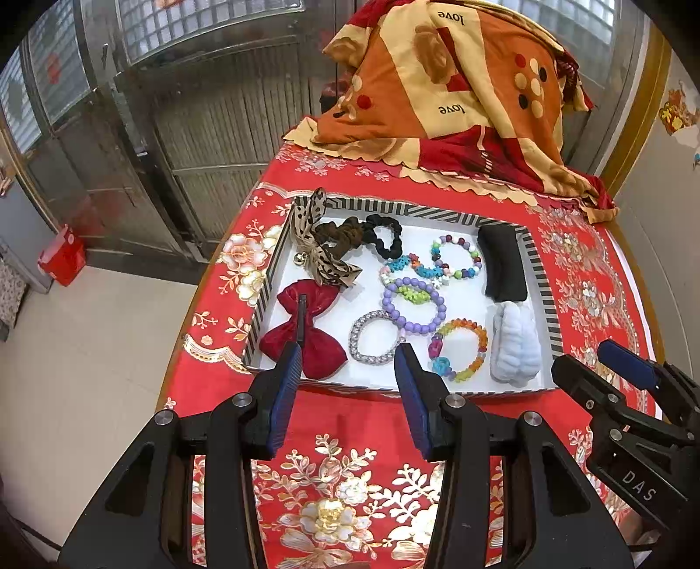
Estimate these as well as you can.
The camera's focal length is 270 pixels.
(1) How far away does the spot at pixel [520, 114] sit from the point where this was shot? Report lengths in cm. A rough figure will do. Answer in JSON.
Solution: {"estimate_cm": 40}
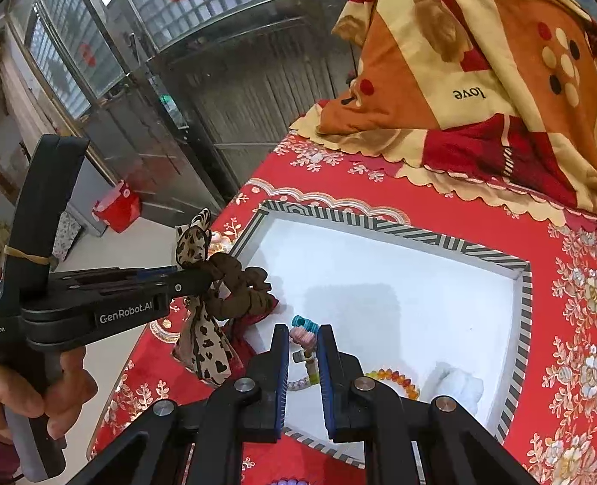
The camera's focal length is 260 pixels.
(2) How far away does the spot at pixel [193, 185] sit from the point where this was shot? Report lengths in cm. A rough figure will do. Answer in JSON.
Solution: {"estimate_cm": 131}
